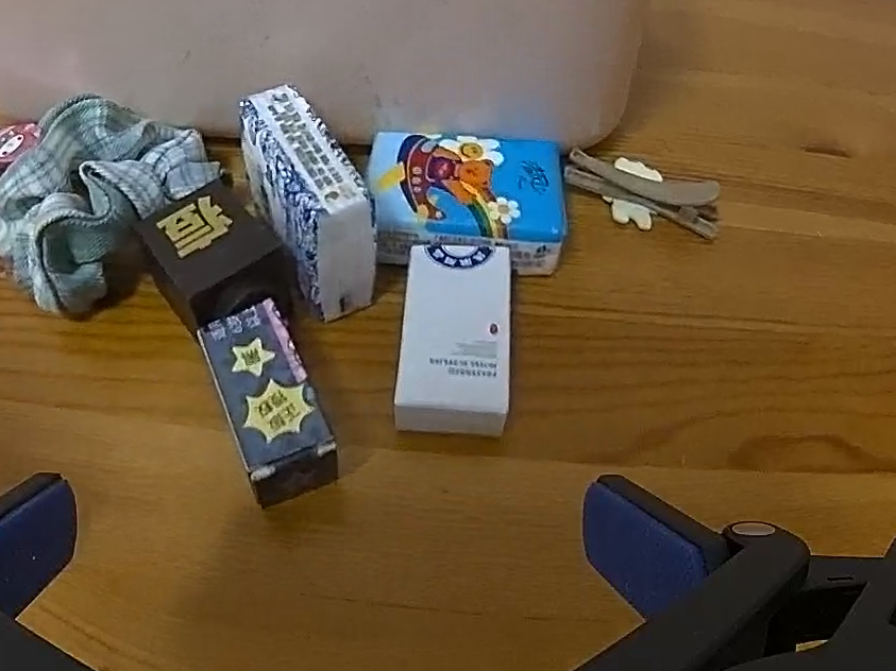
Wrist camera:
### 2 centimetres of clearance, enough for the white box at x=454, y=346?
No

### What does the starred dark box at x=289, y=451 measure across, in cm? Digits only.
2.4

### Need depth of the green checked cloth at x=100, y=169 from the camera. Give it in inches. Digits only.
9.7

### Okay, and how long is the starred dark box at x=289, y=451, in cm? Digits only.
5.4

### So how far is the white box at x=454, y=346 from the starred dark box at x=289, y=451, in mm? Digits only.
58

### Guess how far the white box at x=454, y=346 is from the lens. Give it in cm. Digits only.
22.6

